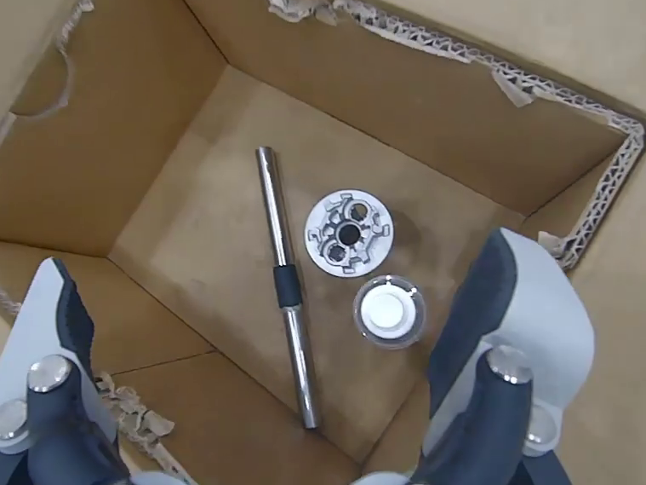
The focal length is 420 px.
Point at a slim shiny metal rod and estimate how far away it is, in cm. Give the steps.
Position in the image: (286, 278)
Opposite edges: (264, 146), (311, 428)
Size in the image = √((311 - 264)² + (428 - 146)²) = 286 px
Real size ≈ 22.0 cm
Distance = focal length × real size / size in the image = 420 × 22.0 / 286 = 32.3 cm
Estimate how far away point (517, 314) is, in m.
0.077
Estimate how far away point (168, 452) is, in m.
0.197
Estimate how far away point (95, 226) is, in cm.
35.9
